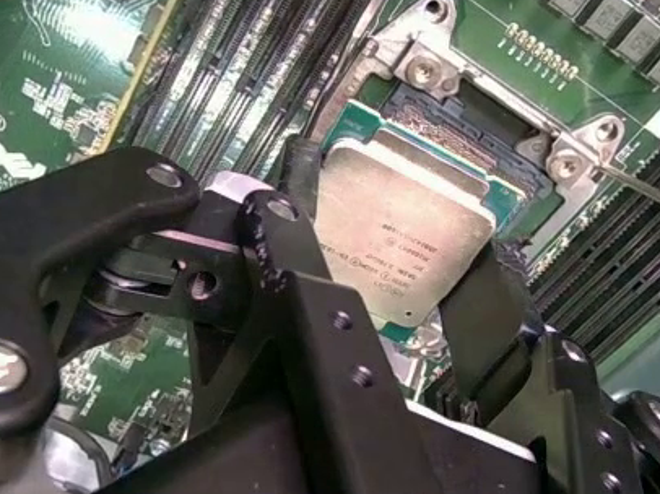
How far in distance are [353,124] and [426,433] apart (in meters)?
0.072

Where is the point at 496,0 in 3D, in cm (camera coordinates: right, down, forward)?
(4.0, -5.9, 15.2)

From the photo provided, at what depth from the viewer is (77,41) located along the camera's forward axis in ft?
0.537

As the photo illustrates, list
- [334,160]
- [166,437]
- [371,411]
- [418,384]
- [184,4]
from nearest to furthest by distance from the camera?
[371,411], [334,160], [184,4], [418,384], [166,437]

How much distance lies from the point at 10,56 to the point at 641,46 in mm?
156

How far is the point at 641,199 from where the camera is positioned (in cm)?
17.4

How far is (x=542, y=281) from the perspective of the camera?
0.193 metres

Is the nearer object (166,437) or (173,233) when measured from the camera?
(173,233)

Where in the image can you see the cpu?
(400,218)

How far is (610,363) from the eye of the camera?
20.7 centimetres

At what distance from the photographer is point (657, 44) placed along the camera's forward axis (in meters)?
0.152

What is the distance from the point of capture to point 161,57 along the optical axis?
6.45 inches

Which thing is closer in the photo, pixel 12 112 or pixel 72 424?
pixel 12 112

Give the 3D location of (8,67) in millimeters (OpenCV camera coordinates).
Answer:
(-83, -46, 168)

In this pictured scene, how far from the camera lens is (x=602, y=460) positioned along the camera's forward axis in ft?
0.290

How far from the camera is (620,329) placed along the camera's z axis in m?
0.200

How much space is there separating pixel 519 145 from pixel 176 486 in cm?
13.5

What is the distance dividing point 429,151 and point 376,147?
0.038 feet
